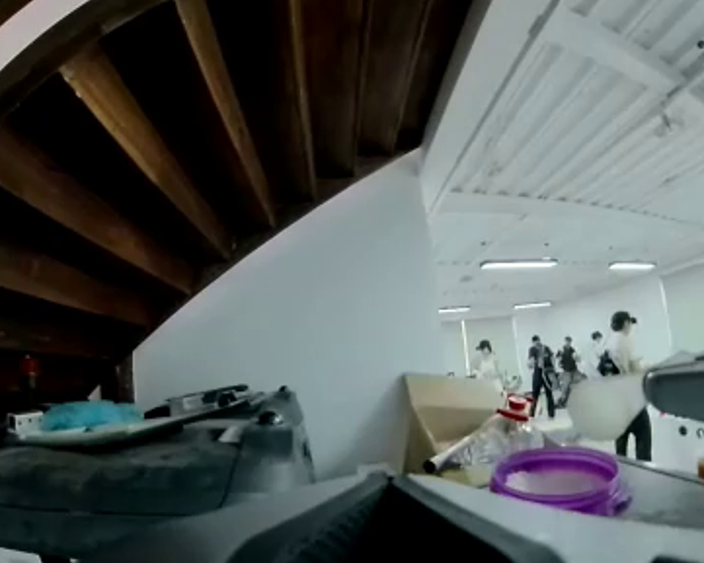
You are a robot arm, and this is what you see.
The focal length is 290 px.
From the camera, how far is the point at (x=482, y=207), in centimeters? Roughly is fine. Maybe 245 cm.
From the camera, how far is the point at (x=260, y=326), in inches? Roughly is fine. About 58 in.
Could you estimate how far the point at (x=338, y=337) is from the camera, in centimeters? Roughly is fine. It's roughly 150 cm from the lens.
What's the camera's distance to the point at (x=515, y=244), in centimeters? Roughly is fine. The camera is 343 cm from the point at (x=515, y=244).
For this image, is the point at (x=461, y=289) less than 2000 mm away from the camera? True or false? False.
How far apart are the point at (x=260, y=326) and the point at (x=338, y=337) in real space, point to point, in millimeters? About 406 mm.
